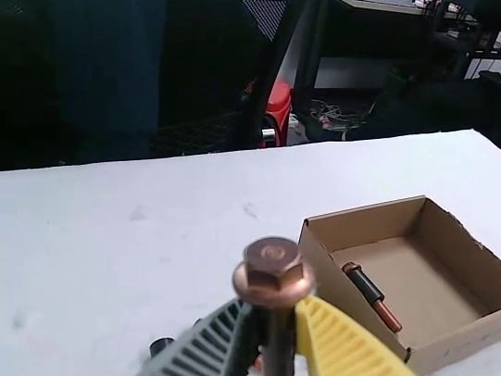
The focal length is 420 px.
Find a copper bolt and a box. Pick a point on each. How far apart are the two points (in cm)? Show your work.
Copper bolt: pixel (272, 279), depth: about 11.1 cm
Box: pixel (457, 301), depth: about 47.5 cm
Gap across the image: about 20.4 cm
Depth gap = 47.5 - 11.1 = 36.4 cm
Distance = sqrt(gap across the image^2 + depth gap^2) = sqrt(20.4^2 + 36.4^2) = 41.7 cm
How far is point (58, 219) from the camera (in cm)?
47.1
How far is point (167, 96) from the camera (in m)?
0.758
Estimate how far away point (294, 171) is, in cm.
61.1
